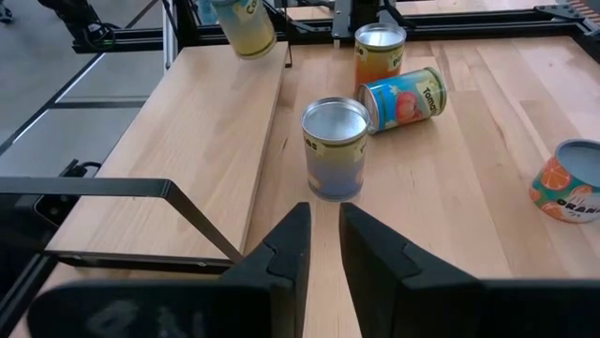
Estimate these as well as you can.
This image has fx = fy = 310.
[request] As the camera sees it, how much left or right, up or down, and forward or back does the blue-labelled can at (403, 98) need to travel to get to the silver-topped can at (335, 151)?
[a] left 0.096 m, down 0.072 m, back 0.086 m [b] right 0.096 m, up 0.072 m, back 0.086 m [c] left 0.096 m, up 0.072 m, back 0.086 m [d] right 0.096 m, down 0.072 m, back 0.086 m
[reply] [a]
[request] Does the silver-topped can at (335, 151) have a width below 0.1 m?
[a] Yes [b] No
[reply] [a]
